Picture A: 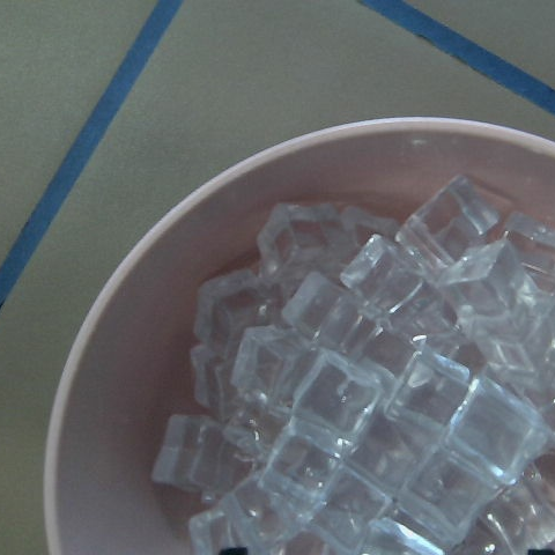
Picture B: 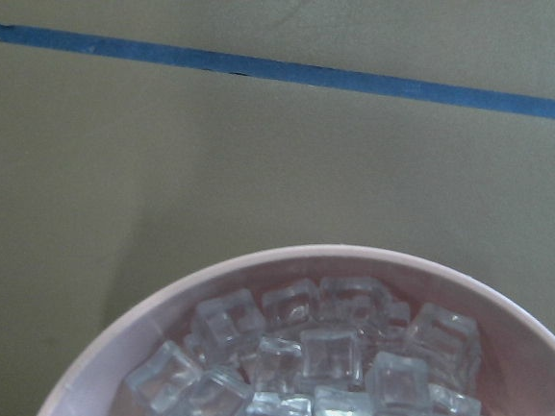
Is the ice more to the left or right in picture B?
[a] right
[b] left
a
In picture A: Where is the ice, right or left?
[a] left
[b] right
b
